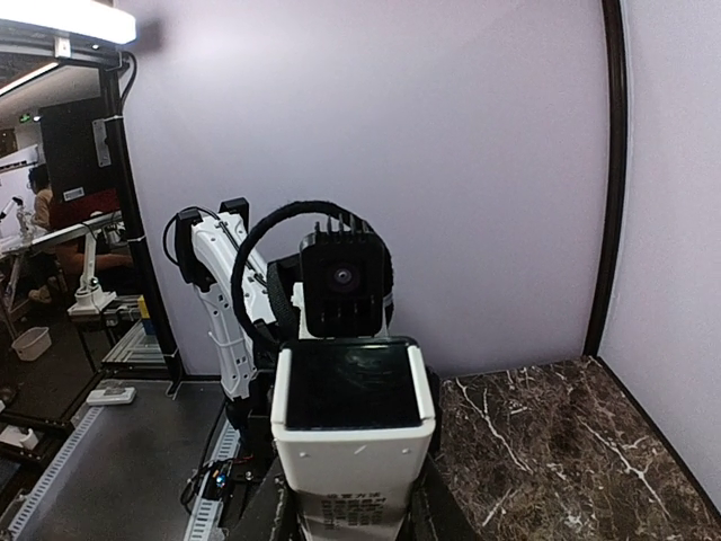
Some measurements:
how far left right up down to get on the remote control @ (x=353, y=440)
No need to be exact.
Right 0 centimeters, up 3 centimeters
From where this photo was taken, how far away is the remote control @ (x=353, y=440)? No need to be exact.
7 centimeters
